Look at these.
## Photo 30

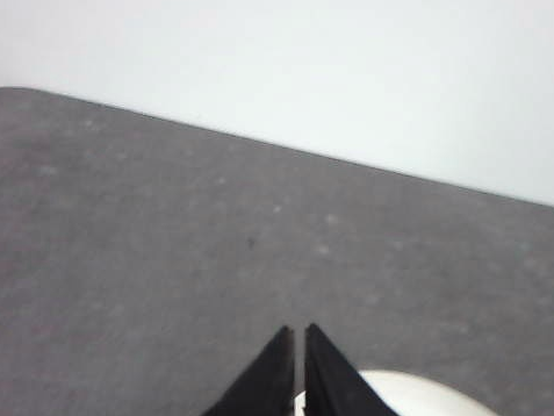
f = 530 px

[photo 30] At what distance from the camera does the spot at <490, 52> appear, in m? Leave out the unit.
0.700

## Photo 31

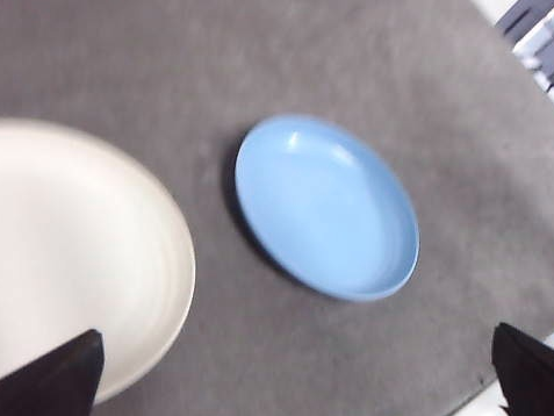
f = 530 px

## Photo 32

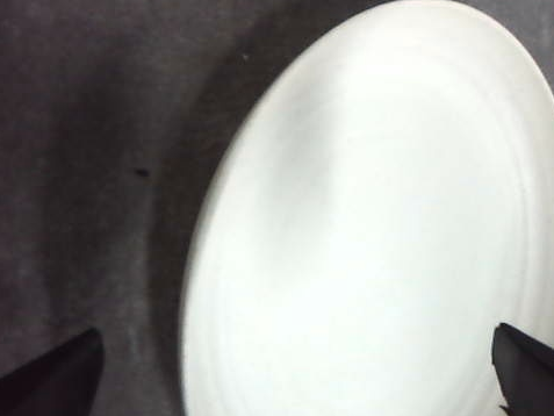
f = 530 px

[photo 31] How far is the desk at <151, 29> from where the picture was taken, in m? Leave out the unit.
0.536

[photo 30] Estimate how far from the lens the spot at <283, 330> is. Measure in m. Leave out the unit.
0.121

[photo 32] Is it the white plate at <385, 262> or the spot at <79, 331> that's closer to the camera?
spot at <79, 331>

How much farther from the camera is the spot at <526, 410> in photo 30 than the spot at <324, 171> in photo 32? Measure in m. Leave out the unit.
0.224

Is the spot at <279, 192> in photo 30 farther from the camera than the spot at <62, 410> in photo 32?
yes

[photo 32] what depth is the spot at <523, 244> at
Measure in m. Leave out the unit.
0.253

